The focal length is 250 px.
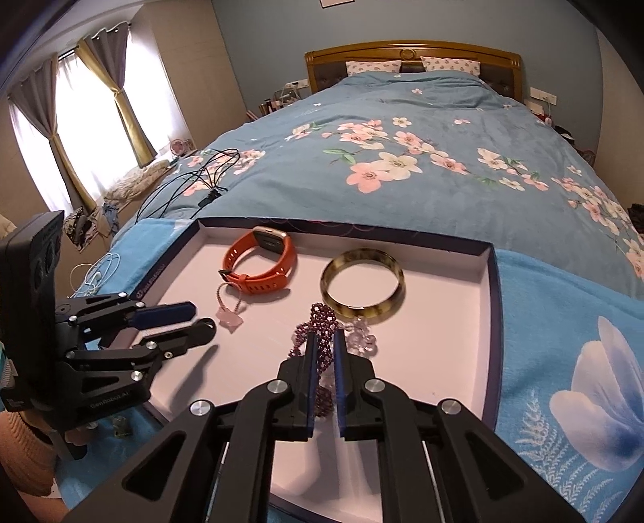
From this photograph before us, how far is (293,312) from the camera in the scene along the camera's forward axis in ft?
0.593

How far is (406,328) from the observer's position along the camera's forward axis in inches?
6.05

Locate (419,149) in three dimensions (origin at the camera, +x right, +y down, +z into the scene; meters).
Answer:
(0.228, -0.308, 0.498)

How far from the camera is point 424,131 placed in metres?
0.593

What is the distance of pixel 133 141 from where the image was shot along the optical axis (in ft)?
5.104

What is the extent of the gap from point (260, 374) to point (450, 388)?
0.394 feet

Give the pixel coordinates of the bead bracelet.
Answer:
(320, 322)

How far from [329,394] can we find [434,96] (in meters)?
1.518

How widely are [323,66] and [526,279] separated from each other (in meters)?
2.299

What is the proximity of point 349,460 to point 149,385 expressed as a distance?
0.120 meters

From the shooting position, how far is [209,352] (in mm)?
171

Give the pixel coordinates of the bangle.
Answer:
[362,287]

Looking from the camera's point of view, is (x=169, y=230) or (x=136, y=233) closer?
(x=169, y=230)

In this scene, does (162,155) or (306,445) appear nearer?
(306,445)

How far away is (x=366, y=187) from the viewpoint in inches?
15.04

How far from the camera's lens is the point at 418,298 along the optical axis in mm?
165

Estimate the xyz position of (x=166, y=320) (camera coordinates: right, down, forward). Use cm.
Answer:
(-12.5, 3.3, 16.6)

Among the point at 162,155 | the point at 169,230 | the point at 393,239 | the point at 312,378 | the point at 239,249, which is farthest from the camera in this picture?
the point at 162,155

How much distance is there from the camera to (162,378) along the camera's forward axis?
0.529 feet
